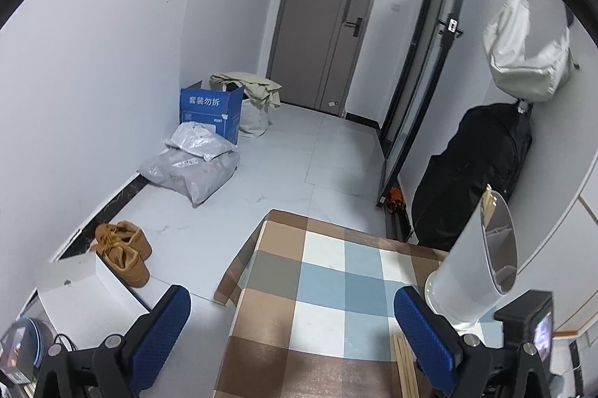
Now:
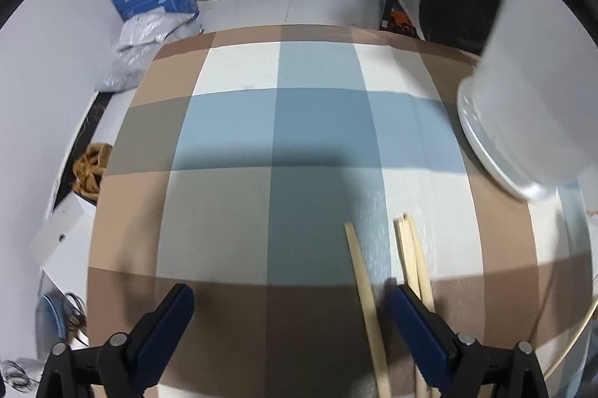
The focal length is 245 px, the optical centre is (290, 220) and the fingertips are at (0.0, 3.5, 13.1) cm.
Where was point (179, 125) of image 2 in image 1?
[297, 277]
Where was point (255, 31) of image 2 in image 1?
[330, 227]
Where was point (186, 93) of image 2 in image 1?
[298, 258]
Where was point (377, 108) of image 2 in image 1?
[388, 289]
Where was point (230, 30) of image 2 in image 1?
[316, 219]
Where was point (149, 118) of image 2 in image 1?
[276, 264]
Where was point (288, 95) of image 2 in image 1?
[350, 277]
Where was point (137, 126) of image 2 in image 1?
[268, 266]
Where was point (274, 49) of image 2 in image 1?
[341, 245]
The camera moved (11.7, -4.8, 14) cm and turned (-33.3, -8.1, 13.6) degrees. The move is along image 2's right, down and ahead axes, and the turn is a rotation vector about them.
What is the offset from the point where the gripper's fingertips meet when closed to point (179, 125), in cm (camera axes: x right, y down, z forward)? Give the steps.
In image 1: (297, 277)
Lens distortion: too large to triangulate
Estimated depth ≈ 13.8 cm
Right of the camera ≈ -7.2 cm
Down from the camera ≈ -6.2 cm
Offset = (right, down, depth) − fingertips = (-7.2, -6.2, 13.8) − (0.0, 3.5, 13.1) = (-7.2, -9.7, 0.7) cm
Between the fingers? no
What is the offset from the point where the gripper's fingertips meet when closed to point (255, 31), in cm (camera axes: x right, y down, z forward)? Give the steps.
In image 1: (330, 227)
Lens distortion: too large to triangulate
Estimated depth ≈ 16.4 cm
Right of the camera ≈ -3.1 cm
Down from the camera ≈ -16.5 cm
Offset = (right, down, depth) − fingertips = (-3.1, -16.5, 16.4) − (0.0, 3.5, 13.1) = (-3.1, -20.0, 3.3) cm
Between the fingers? no
